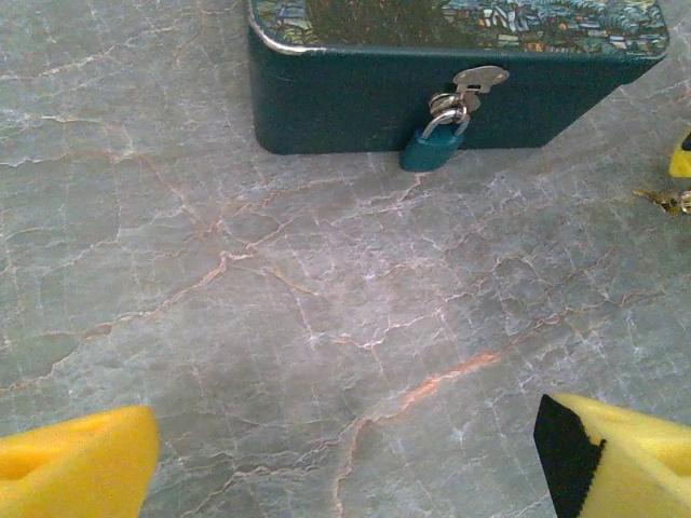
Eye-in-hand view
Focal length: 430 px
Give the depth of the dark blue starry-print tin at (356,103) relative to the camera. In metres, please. About 0.174 metres.
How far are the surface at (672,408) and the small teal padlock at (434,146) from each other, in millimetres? That's roughly 181 millimetres.
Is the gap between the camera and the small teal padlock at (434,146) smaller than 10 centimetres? Nope.
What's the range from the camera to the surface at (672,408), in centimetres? Roughly 21.5 centimetres.
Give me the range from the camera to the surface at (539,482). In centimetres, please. Roughly 19.2 centimetres from the viewpoint.
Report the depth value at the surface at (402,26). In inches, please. I'd say 5.9 inches.
